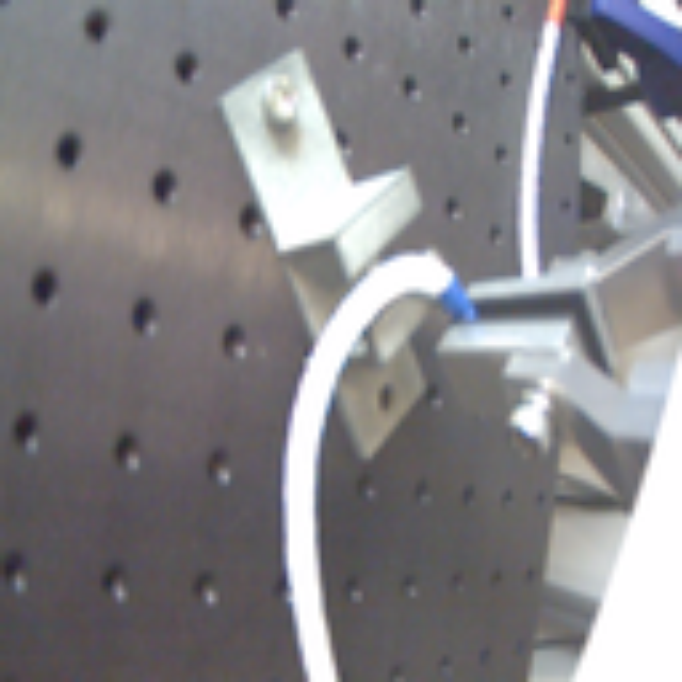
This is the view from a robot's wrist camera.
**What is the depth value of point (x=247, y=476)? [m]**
About 0.145 m from the camera.

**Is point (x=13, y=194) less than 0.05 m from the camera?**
nope

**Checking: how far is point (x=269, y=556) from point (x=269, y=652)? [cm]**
2.2 cm

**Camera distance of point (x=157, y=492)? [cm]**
Point (x=157, y=492) sits about 13.1 cm away.

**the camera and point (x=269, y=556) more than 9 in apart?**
nope

